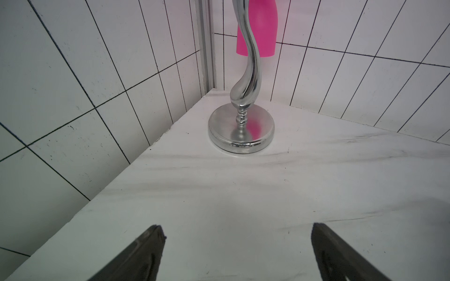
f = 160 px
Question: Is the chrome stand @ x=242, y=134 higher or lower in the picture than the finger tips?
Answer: Higher

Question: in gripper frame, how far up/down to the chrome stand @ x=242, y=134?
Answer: Down: 4.3 cm

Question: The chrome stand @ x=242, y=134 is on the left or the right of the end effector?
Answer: Right

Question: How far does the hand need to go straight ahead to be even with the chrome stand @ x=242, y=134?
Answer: Around 22.3 cm

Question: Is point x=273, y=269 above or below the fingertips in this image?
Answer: Below

